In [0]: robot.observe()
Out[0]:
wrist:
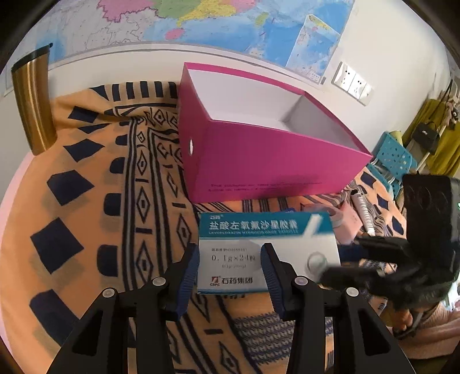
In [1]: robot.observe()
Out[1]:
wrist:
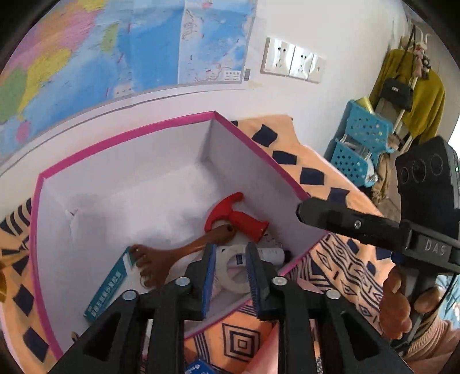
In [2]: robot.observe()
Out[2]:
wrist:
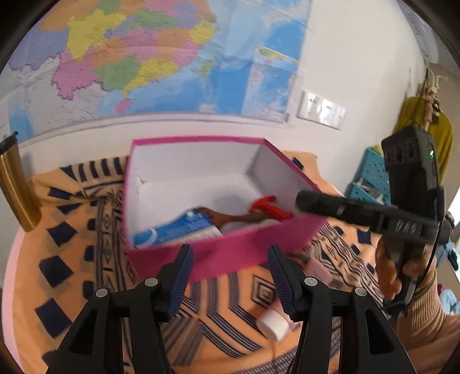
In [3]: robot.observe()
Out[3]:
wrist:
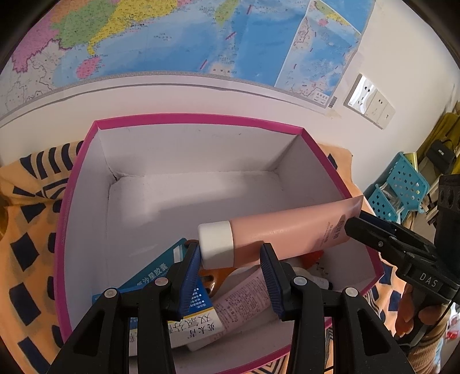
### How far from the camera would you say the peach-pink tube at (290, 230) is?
Roughly 12.8 cm.

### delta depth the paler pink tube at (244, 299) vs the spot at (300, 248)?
Roughly 2.7 cm.

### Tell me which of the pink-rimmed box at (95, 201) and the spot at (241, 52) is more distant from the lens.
The spot at (241, 52).

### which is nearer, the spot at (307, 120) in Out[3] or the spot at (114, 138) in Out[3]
The spot at (114, 138) in Out[3].

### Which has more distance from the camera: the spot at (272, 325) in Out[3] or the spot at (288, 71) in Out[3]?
The spot at (288, 71) in Out[3].

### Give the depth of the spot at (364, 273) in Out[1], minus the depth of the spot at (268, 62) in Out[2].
-10.1 cm.

